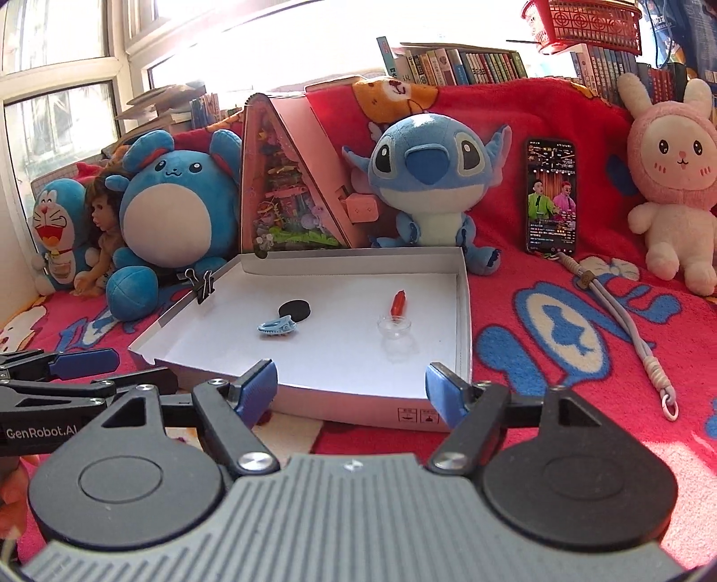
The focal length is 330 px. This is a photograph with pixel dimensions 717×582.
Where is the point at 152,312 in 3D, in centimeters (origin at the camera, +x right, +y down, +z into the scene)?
(-27.0, 3.6, 38.6)

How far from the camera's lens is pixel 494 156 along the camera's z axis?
14.37 inches

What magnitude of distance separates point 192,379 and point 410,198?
0.282 meters

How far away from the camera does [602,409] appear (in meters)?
0.177

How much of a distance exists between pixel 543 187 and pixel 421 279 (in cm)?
21.8

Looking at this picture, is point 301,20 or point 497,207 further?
point 301,20

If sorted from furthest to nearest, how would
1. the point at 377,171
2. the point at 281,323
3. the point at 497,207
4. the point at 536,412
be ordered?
the point at 497,207
the point at 377,171
the point at 281,323
the point at 536,412

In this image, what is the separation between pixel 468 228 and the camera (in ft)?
1.216

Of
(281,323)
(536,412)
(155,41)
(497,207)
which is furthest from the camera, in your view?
(155,41)

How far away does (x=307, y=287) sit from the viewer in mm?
393

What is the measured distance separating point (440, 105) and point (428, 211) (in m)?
0.180

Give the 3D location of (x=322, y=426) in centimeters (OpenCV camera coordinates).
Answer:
(-2.2, 9.8, 21.6)

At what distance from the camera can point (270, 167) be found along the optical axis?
0.401m

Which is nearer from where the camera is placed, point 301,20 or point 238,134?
point 238,134

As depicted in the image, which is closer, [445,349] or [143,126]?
[445,349]

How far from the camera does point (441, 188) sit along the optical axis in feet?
1.105

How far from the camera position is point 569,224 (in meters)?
0.377

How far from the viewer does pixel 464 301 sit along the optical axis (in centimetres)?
28.7

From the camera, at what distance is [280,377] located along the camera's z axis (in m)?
0.264

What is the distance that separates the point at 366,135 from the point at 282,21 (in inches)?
16.54

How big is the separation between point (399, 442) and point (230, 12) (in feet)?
2.881

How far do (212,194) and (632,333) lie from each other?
20.05 inches

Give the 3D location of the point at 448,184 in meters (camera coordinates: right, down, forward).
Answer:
(0.099, -0.107, 0.334)
